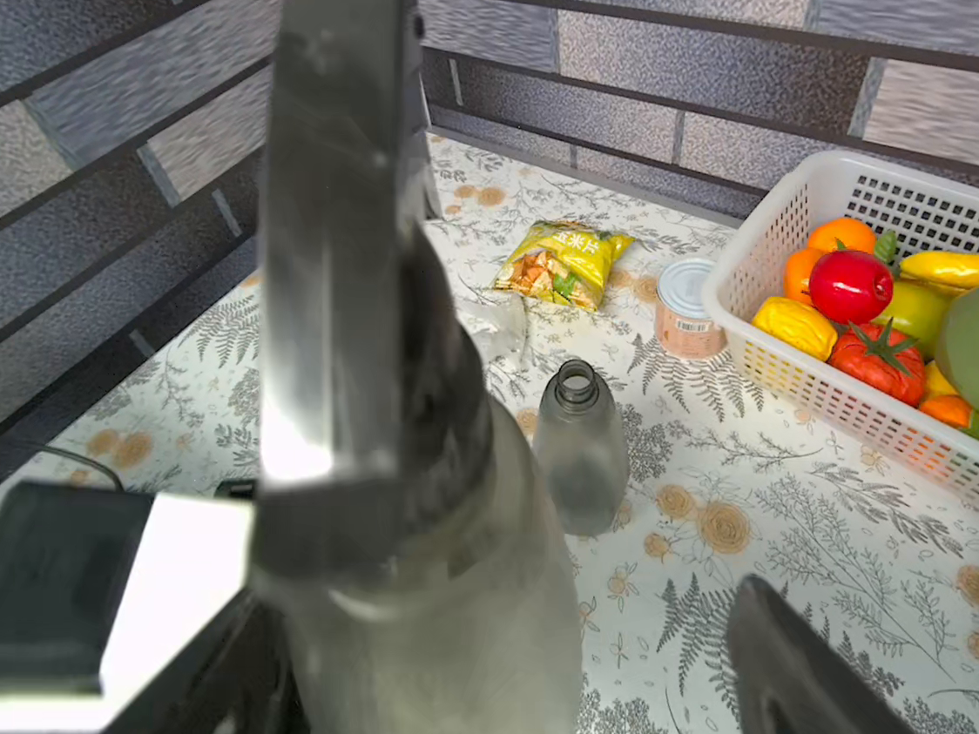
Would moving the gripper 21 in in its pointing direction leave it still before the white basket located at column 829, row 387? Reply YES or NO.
NO.
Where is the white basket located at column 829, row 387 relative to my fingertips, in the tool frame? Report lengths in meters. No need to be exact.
0.26 m to the right, 0.19 m down, 0.32 m forward.
